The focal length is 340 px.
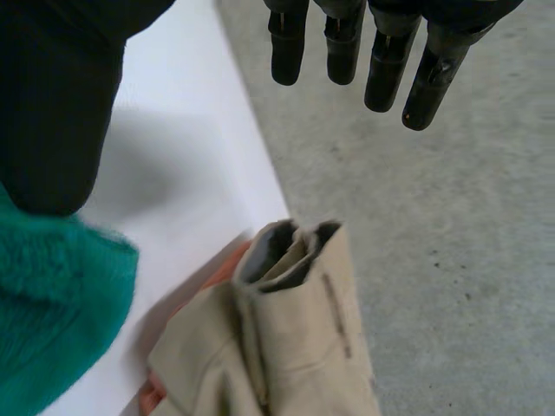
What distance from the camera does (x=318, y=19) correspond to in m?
0.50

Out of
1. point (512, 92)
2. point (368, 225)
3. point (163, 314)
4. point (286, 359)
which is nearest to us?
point (286, 359)

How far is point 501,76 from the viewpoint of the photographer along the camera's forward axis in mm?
462

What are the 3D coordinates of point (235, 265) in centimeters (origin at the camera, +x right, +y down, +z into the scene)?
(-3.2, 5.0, 28.5)

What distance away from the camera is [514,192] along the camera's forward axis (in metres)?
0.50

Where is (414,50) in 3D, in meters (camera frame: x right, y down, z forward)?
(0.198, -0.218, 0.477)

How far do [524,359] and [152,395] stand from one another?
2.070 ft

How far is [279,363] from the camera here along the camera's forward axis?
5.97 inches

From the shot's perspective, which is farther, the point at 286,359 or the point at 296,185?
the point at 296,185

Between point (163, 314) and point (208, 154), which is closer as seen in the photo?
point (163, 314)

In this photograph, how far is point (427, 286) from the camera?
0.57 metres

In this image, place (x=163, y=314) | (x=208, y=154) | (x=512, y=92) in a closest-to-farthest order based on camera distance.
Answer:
(x=163, y=314), (x=208, y=154), (x=512, y=92)

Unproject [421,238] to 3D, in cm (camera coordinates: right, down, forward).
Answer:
(23.7, 5.4, 55.2)

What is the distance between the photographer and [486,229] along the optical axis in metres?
0.52

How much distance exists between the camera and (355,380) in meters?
0.17

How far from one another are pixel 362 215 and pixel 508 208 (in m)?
0.21

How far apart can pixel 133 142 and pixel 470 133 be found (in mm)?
460

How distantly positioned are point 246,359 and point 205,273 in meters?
0.14

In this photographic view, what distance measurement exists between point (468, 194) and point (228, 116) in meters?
0.38

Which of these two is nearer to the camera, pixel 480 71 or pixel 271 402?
pixel 271 402

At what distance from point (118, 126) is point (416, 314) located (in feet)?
1.83

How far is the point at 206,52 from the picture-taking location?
0.44 m

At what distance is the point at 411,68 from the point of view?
0.48 metres
